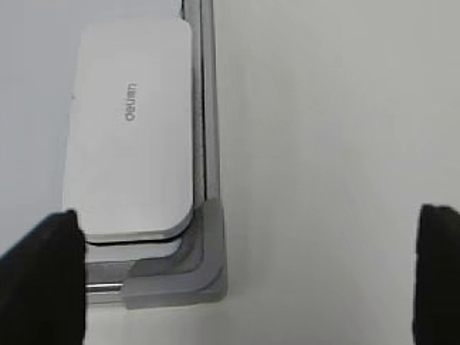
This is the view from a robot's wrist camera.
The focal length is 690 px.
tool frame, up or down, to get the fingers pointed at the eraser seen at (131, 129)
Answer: Down
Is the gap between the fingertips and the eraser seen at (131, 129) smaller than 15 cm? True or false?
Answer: False
